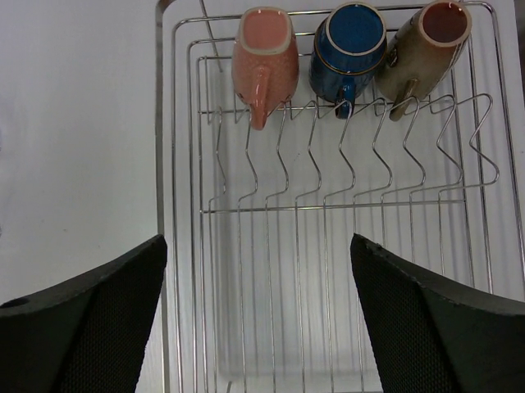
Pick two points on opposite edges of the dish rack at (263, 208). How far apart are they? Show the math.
Actual span ≈ 40.5 cm
Edge pixels: (157, 196), (518, 196)
Span in pixels = 518 - 157 = 361 px
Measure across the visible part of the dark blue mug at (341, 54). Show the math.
Actual span ≈ 6.2 cm
Edge pixels: (314, 38), (374, 73)
Span in pixels = √((374 - 314)² + (73 - 38)²) = 69 px
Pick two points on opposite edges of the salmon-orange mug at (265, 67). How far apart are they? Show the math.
Actual span ≈ 6.0 cm
Edge pixels: (232, 67), (298, 67)
Span in pixels = 298 - 232 = 66 px
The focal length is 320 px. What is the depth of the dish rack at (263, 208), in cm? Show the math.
Depth = focal length × actual span / span in pixels = 320 × 40.5 / 361 = 35.9 cm
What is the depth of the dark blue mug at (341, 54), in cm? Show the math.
Depth = focal length × actual span / span in pixels = 320 × 6.2 / 69 = 28.8 cm
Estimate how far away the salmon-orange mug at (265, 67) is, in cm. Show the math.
Depth = focal length × actual span / span in pixels = 320 × 6.0 / 66 = 29.1 cm
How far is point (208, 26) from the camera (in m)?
0.324
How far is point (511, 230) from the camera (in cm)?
35.2
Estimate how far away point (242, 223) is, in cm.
36.2
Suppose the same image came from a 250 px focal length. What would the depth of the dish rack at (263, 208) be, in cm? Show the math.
Depth = focal length × actual span / span in pixels = 250 × 40.5 / 361 = 28.0 cm
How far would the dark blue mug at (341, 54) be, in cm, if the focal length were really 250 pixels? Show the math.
Depth = focal length × actual span / span in pixels = 250 × 6.2 / 69 = 22.5 cm
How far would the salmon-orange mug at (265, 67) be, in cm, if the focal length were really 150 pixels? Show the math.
Depth = focal length × actual span / span in pixels = 150 × 6.0 / 66 = 13.6 cm
